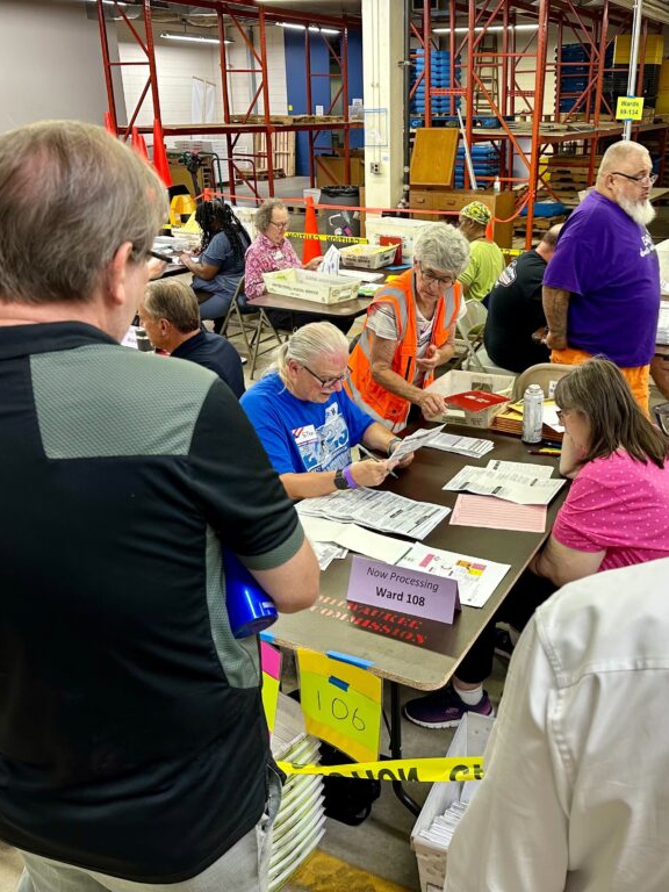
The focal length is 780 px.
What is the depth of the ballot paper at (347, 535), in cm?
235.5
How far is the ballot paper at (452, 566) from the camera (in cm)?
221.7
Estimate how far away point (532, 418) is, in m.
3.137
